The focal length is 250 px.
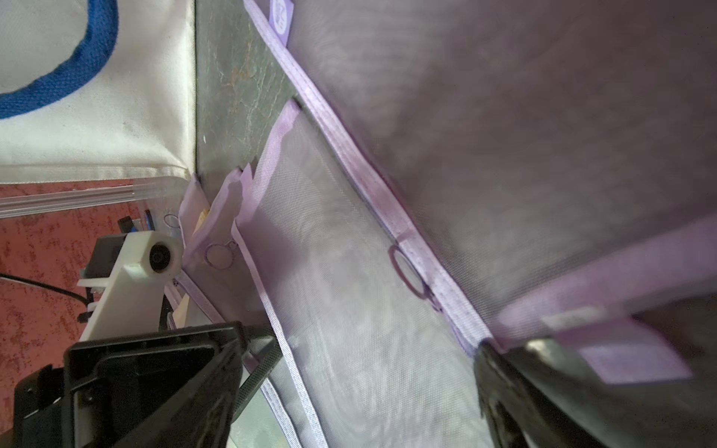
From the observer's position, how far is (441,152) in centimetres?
9.5

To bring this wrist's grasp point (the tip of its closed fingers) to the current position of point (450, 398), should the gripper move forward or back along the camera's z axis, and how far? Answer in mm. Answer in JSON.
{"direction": "forward", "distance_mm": 20}

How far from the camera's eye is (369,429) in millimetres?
157

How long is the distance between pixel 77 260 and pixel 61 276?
47 millimetres

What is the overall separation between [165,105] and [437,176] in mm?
278

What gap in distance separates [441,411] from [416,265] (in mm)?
69

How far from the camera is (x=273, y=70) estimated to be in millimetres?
158

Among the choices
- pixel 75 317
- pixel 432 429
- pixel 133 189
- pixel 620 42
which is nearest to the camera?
pixel 620 42

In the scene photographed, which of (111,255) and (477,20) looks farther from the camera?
(111,255)

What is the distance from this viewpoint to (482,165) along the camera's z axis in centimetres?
8.7

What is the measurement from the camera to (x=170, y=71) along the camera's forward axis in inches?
9.20

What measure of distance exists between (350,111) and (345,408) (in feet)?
0.57

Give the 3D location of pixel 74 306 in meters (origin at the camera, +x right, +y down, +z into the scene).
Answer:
(-0.726, 0.213, 0.650)

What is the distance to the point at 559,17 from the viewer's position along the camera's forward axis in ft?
0.22

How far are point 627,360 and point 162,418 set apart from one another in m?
0.13

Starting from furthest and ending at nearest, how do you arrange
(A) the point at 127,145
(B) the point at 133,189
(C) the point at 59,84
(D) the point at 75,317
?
(B) the point at 133,189
(D) the point at 75,317
(A) the point at 127,145
(C) the point at 59,84

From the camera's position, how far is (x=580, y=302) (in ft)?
0.25

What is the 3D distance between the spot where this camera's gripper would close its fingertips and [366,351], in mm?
56

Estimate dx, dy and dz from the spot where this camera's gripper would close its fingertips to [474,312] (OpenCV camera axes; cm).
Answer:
(4.6, -1.7, 0.1)

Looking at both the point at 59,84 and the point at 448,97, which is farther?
the point at 59,84

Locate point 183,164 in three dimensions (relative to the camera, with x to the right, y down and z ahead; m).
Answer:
(-0.200, -0.060, 0.296)

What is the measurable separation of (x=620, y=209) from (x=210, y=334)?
0.557 ft

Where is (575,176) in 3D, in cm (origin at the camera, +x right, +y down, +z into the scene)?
(6.3, -1.1, 7.1)

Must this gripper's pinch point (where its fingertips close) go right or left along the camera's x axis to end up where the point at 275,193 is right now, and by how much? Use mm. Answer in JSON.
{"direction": "left", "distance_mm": 57}

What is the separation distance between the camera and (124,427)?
0.391 feet

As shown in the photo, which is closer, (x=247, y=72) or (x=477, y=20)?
(x=477, y=20)

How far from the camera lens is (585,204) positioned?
0.232 ft
